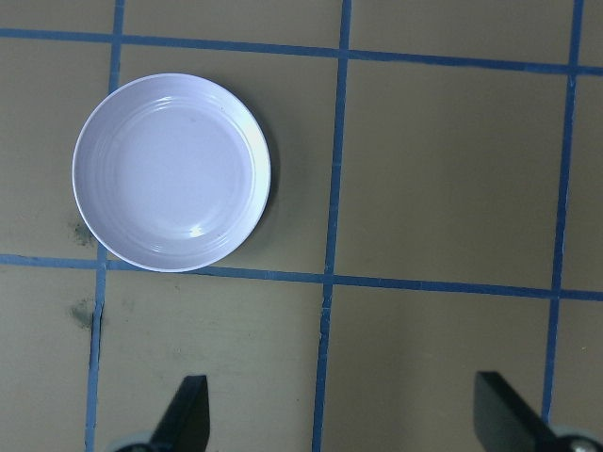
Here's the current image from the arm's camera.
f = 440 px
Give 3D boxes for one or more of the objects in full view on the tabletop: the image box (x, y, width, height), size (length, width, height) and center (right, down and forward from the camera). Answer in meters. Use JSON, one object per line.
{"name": "white plate", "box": [73, 73, 197, 199], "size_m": [0.192, 0.192, 0.022], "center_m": [-0.130, -0.054, 0.448]}

